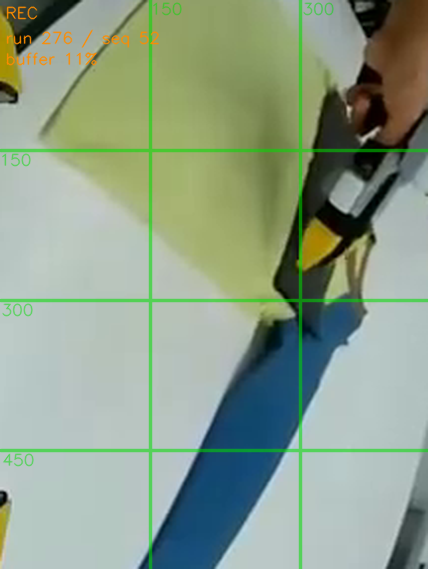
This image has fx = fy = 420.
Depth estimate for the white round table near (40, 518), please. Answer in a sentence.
It's 20.4cm away.
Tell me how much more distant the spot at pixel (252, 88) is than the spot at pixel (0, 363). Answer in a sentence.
I'd say 17.4cm.
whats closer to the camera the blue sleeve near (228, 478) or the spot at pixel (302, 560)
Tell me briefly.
Looks like the blue sleeve near (228, 478).
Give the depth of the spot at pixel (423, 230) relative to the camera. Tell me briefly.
Looks like 90.6cm.
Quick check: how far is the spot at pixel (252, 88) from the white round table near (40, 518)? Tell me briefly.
About 39.0cm apart.
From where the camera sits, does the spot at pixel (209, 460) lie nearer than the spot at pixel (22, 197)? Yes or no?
no
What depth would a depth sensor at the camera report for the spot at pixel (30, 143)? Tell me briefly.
Looks like 20.8cm.
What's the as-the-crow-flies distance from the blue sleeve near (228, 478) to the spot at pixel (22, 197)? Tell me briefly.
27.4cm or so.
